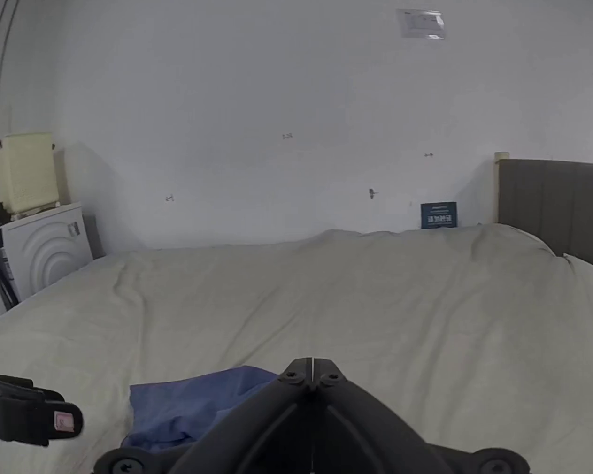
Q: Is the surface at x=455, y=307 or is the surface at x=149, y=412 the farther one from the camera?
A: The surface at x=455, y=307.
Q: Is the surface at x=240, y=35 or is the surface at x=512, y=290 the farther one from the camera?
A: The surface at x=240, y=35.
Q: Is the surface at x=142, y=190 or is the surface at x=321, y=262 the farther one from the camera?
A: The surface at x=142, y=190.
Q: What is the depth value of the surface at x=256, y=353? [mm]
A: 441 millimetres.
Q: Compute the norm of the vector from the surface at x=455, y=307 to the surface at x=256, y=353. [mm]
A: 396 millimetres.
